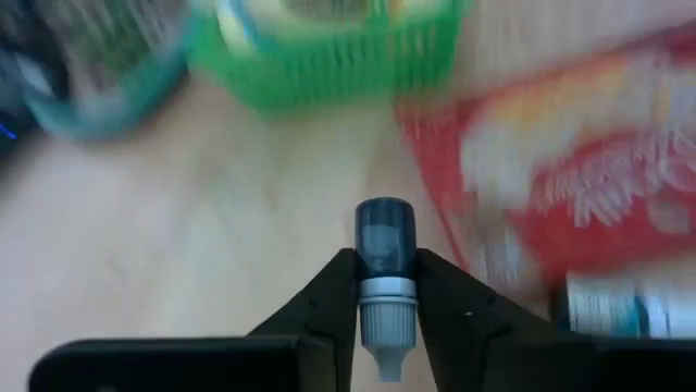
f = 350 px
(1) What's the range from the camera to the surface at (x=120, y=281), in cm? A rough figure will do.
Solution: 19 centimeters
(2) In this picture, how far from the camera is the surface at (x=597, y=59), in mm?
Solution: 173 millimeters
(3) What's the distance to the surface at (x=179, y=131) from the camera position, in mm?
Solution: 253 millimeters
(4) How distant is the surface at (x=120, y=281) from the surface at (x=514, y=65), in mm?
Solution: 254 millimeters
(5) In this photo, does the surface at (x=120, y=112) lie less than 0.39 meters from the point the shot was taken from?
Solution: yes
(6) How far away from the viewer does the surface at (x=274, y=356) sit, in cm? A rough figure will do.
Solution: 4 centimeters
